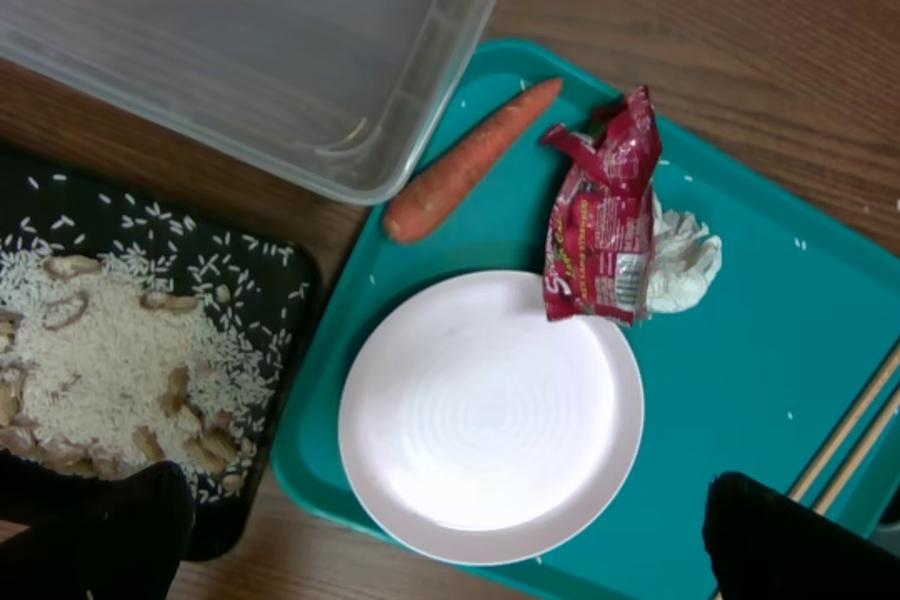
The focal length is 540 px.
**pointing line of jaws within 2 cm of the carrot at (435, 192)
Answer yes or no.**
yes

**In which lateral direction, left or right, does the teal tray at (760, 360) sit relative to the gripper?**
right

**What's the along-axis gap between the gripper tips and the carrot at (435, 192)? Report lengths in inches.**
about 8.6 in

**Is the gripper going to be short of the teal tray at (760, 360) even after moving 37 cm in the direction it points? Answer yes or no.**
no

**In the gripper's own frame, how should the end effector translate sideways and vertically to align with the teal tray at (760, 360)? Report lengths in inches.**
right: 8.4 in and down: 5.0 in

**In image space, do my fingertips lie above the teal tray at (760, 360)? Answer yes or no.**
no

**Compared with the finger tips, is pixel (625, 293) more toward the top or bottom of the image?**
top

